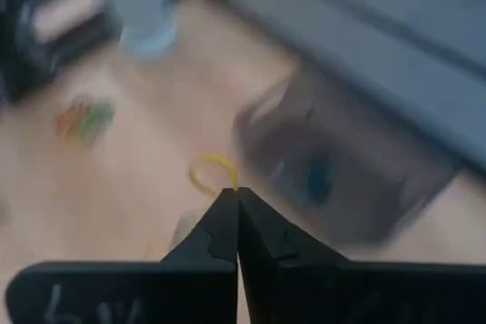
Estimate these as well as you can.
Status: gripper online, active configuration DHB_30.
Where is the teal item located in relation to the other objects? Inside the greyish bin.
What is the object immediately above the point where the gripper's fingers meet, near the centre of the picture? It is a thin yellow loop that resembles a rubber band.
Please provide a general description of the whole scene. The blurred photograph looks past a black gripper onto a light brown surface. A greyish open bin stands to the right beside a long grey structure, and a yellow loop lies near the gripper. A small cluster of orange and green is on the left, with dark and pale objects towards the upper left.
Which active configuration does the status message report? DHB_30
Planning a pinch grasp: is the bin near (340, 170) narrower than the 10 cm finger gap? No.
